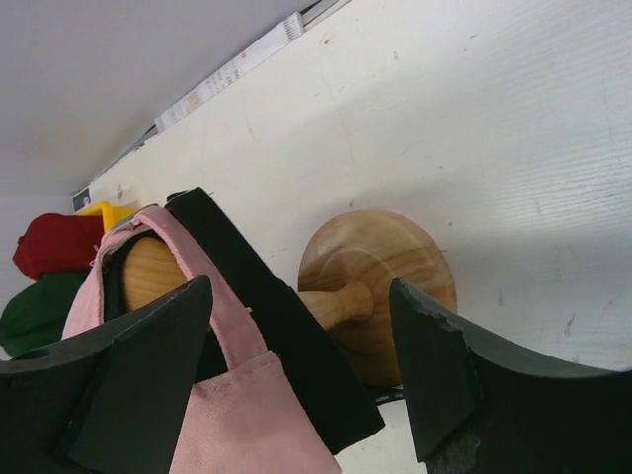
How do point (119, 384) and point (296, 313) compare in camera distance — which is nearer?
point (119, 384)

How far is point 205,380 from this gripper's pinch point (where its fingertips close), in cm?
5.5

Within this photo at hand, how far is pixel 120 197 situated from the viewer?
0.704 m

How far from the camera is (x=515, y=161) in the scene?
0.266 meters

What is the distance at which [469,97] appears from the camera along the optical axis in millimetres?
283

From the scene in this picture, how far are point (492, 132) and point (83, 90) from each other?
0.497 metres

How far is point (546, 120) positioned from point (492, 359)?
9.40 inches

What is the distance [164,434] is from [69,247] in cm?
63.5

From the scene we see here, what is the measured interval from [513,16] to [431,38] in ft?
0.197

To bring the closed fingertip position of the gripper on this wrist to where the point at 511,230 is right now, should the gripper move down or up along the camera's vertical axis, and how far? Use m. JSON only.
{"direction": "up", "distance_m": 0.025}

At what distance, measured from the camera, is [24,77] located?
447 millimetres

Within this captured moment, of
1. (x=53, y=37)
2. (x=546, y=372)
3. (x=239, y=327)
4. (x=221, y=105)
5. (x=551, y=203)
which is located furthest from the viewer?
(x=221, y=105)

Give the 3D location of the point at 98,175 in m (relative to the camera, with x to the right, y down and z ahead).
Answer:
(-0.464, -0.144, 0.816)

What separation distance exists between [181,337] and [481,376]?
85 millimetres

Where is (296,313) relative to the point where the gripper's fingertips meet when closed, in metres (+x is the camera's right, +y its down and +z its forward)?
(-0.002, 0.014, 0.020)

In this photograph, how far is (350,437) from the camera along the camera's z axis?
0.179 meters

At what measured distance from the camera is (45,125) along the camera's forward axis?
0.575 m

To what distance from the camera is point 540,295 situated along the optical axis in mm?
262

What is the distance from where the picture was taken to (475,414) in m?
0.070

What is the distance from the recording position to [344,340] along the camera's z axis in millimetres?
349

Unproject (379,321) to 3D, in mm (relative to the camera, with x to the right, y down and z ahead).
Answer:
(53, 65, 322)

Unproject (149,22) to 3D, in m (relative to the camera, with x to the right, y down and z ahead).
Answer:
(-0.170, -0.224, 0.389)

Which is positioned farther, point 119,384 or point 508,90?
point 508,90

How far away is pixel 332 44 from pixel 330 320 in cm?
25.5

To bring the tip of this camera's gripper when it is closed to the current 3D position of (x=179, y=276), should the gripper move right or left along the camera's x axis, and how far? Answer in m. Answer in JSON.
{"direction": "left", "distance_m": 0.055}

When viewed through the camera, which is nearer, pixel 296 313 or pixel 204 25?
pixel 296 313

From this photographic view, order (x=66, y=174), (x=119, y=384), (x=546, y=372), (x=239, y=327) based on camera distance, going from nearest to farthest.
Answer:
(x=546, y=372), (x=119, y=384), (x=239, y=327), (x=66, y=174)
